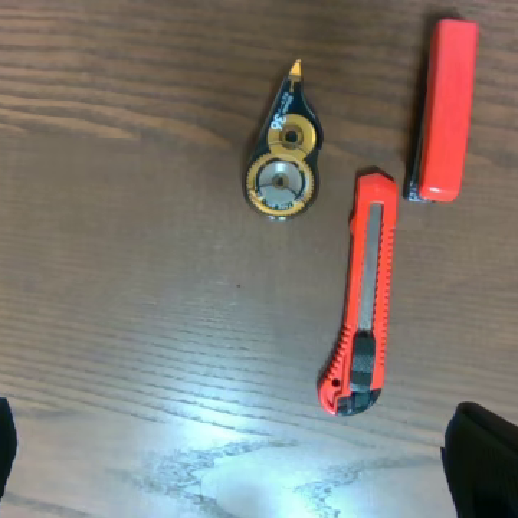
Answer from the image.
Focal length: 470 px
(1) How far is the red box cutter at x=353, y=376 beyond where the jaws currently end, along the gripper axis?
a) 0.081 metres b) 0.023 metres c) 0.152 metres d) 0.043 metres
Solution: c
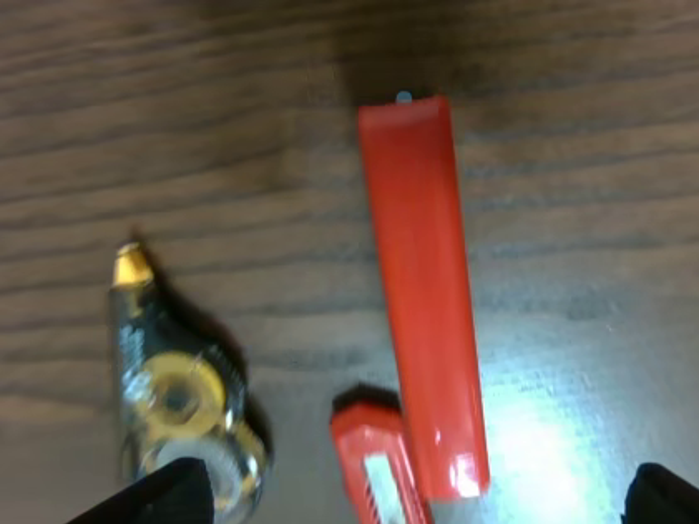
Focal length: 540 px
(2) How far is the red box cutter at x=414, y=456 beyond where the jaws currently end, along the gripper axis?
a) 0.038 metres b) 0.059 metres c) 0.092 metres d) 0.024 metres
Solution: a
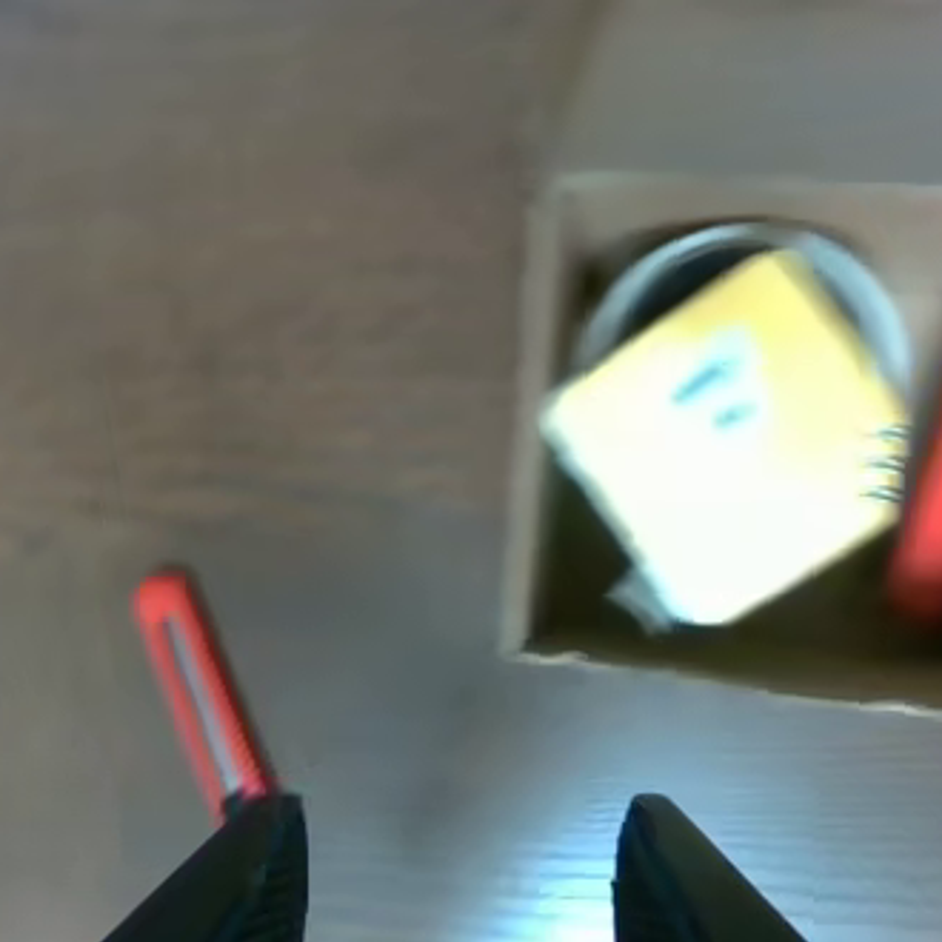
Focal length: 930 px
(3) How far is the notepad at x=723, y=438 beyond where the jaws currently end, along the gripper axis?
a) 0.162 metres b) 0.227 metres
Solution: a
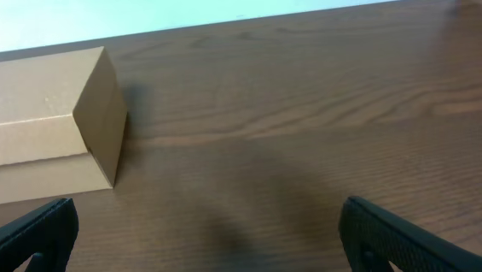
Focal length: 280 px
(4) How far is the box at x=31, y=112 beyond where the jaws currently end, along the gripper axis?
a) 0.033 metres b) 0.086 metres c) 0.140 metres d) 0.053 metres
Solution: c
